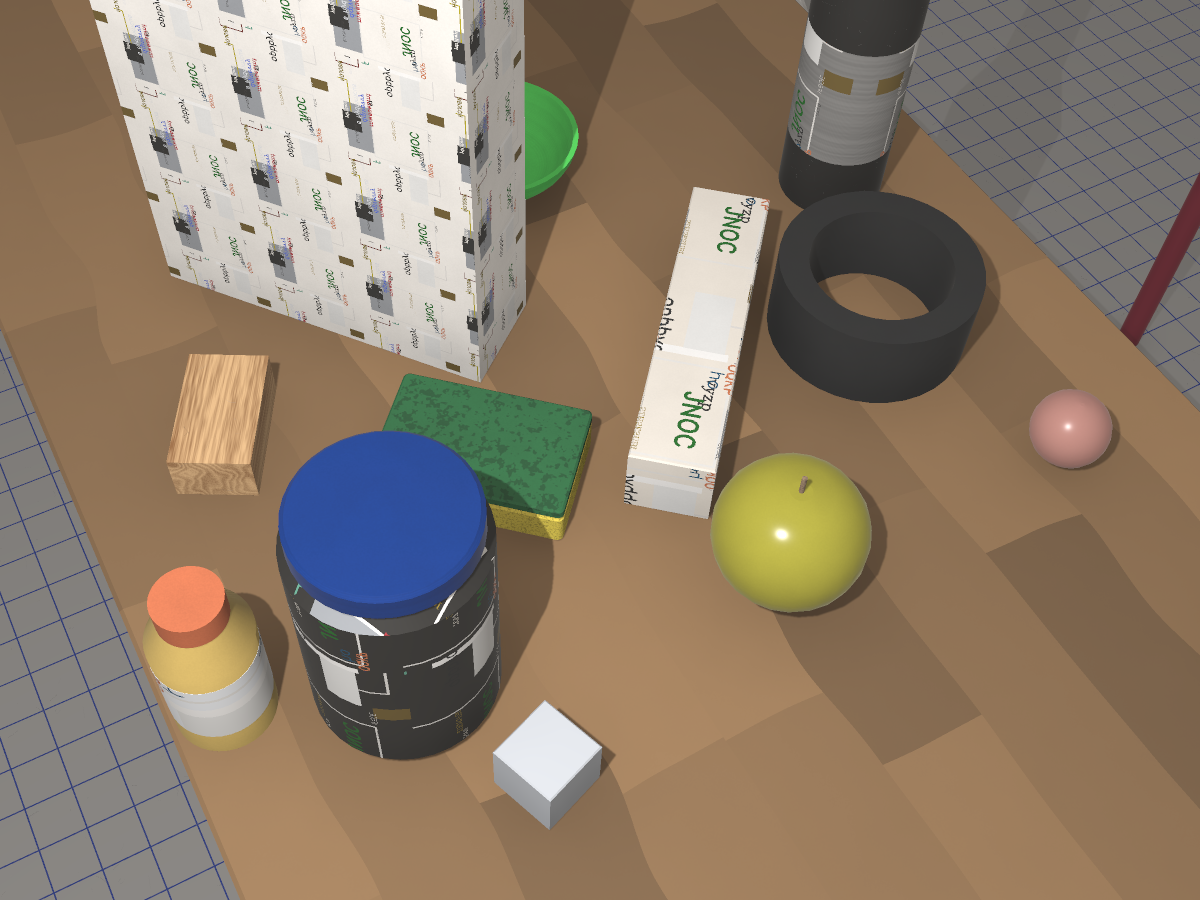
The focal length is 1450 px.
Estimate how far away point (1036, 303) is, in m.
0.81
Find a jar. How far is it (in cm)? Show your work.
Location: (393, 591)
Edges: (287, 599), (498, 590)
Apparent size = sqrt((498 - 287)**2 + (599 - 590)**2) = 211 px
Real size ~ 8.1 cm
Depth = focal length * real size / apparent size = 1450 * 8.1 / 211 = 55.7 cm
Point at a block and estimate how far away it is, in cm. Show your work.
Location: (222, 425)
Edges: (210, 493), (232, 355)
Apparent size = sqrt((232 - 210)**2 + (493 - 355)**2) = 140 px
Real size ~ 7.2 cm
Depth = focal length * real size / apparent size = 1450 * 7.2 / 140 = 74.6 cm
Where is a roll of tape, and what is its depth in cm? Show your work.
Location: (890, 253)
Edges: (849, 399), (900, 195)
Apparent size = sqrt((900 - 849)**2 + (399 - 195)**2) = 210 px
Real size ~ 11.7 cm
Depth = focal length * real size / apparent size = 1450 * 11.7 / 210 = 80.8 cm
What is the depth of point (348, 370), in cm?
76.0
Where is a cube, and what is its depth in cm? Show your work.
Location: (547, 764)
Edges: (515, 800), (578, 727)
Apparent size = sqrt((578 - 515)**2 + (800 - 727)**2) = 96 px
Real size ~ 4.2 cm
Depth = focal length * real size / apparent size = 1450 * 4.2 / 96 = 63.4 cm
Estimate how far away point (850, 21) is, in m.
0.73
